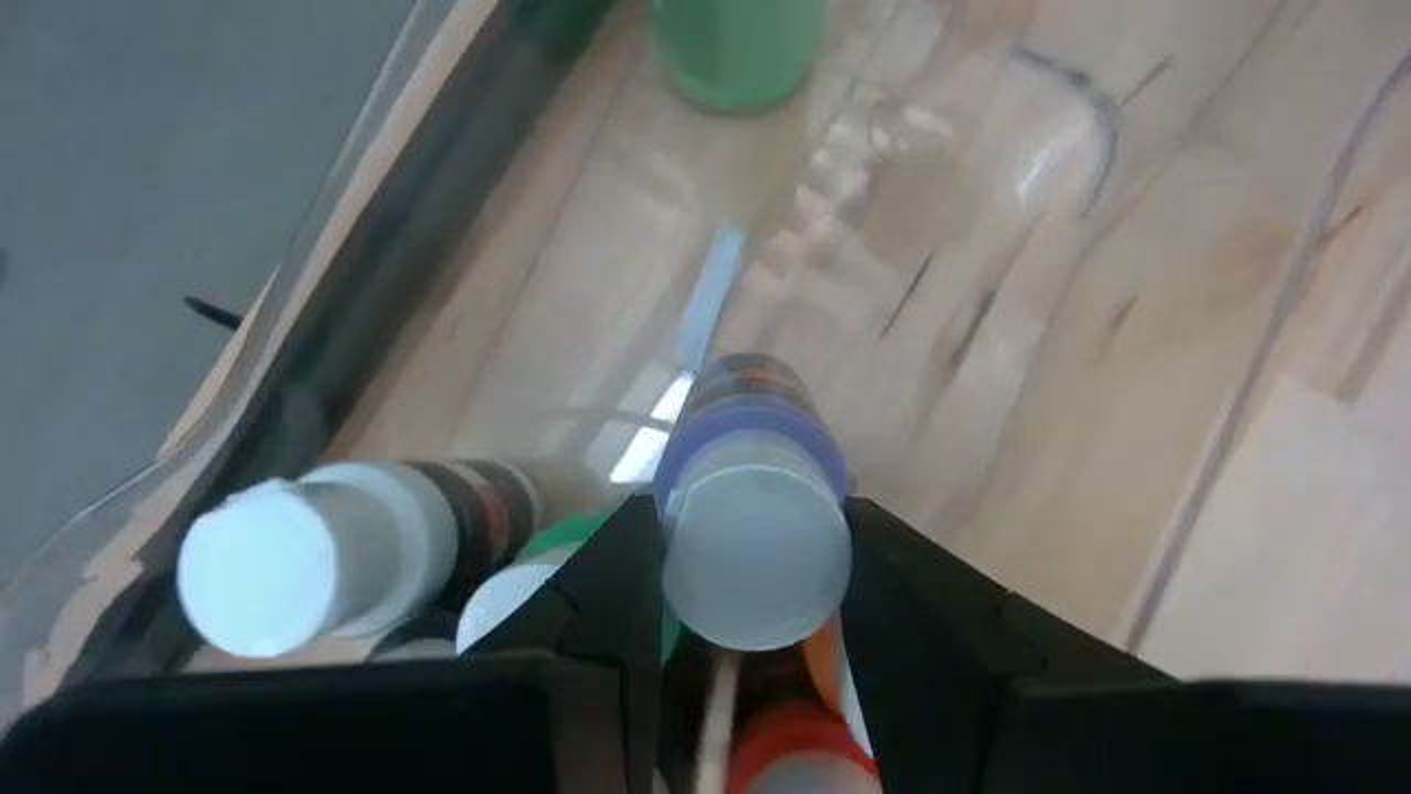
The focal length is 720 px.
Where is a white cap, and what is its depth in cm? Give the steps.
Position in the image: (757, 570)
Opposite edges: (757, 433), (757, 649)
Size in pixels = 649 - 433 = 216 px
Actual size ≈ 2.9 cm
Distance = focal length × actual size / size in pixels = 720 × 2.9 / 216 = 9.7 cm
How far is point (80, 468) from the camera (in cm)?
107.1
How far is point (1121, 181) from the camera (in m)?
0.206
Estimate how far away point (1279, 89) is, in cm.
20.5
